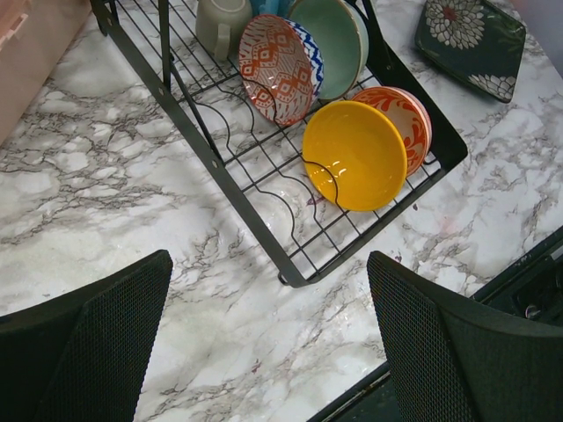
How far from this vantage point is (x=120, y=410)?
10.3cm

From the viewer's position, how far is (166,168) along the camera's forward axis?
0.390m

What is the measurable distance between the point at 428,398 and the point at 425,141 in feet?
1.073

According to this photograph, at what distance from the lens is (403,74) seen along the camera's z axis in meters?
0.442

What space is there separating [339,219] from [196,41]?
0.290 m

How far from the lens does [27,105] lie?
357 millimetres

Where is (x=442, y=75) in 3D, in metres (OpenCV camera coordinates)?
(0.257, -0.228, 0.554)

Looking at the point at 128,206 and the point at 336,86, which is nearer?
the point at 128,206

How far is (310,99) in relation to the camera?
37.2 cm

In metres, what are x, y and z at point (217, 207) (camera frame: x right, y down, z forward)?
(-0.076, -0.008, 0.395)

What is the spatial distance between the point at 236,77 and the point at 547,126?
544 millimetres

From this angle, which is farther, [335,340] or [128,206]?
[335,340]

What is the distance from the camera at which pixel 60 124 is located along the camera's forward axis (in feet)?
1.217

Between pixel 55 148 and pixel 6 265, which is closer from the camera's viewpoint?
pixel 6 265

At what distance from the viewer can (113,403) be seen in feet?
0.326

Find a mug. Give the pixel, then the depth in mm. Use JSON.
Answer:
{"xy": [221, 25], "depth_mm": 378}

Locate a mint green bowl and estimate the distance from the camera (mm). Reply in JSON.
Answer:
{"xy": [339, 45], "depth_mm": 393}

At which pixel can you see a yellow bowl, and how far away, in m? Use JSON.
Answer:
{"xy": [354, 156], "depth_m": 0.388}

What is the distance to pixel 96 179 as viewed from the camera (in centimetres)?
36.6

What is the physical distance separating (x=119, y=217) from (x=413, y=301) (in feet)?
1.114
